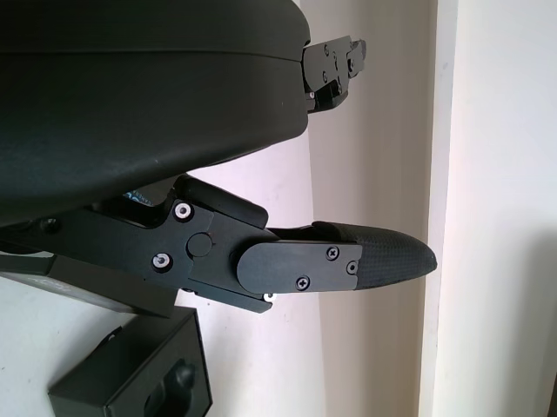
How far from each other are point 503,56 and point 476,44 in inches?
0.98

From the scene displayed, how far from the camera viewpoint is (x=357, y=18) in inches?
12.60

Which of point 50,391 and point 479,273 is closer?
point 50,391

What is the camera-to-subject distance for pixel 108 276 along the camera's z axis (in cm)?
11.2

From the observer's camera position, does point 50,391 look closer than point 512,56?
Yes

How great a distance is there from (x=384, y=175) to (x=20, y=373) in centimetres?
32.2

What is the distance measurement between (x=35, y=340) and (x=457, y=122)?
13.77 inches

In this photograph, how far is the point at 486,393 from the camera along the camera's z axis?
1.281ft

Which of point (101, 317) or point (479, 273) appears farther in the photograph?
point (479, 273)

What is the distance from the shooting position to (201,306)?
198 mm

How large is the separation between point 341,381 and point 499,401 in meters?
0.180

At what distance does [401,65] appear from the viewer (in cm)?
31.8

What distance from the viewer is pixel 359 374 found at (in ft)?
1.421

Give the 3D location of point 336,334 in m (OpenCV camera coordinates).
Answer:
(0.073, 0.161, 0.426)

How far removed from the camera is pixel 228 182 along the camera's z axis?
0.731ft

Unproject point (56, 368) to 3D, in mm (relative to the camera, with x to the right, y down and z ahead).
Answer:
(-80, 59, 122)

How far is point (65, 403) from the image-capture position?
0.116m

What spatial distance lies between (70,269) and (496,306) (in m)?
0.400

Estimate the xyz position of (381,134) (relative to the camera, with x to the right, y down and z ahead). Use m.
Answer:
(0.104, -0.073, 0.342)

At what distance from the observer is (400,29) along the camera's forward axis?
12.20 inches

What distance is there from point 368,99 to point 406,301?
22.4 centimetres
